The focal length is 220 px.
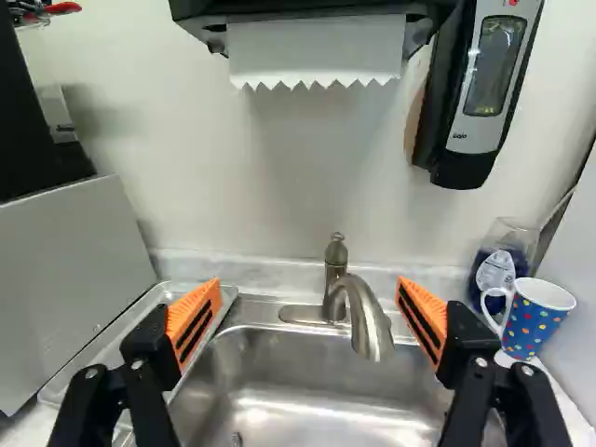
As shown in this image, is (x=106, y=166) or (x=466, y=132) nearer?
(x=466, y=132)

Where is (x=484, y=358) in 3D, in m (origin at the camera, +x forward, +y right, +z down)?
(0.104, 0.086, 0.061)

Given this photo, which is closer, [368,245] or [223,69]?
[223,69]

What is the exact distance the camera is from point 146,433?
0.076 metres

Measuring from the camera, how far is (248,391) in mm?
506

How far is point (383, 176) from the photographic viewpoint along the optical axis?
0.457 meters

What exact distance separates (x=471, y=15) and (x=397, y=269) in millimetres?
444

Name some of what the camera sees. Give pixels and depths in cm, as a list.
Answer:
- dotted mug (535, 321): 35.2 cm
- sink (307, 382): 48.8 cm

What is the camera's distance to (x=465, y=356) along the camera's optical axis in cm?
10.6

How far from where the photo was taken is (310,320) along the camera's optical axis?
0.477 m

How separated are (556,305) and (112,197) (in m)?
0.802

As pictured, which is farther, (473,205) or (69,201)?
(473,205)

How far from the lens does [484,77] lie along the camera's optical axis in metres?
0.293

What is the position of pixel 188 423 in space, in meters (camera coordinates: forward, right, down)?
(0.346, -0.191, 0.308)

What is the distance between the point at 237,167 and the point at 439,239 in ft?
1.575

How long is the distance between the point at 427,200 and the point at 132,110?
641mm

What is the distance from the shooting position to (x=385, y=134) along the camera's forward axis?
423mm

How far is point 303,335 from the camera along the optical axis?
45.7 cm
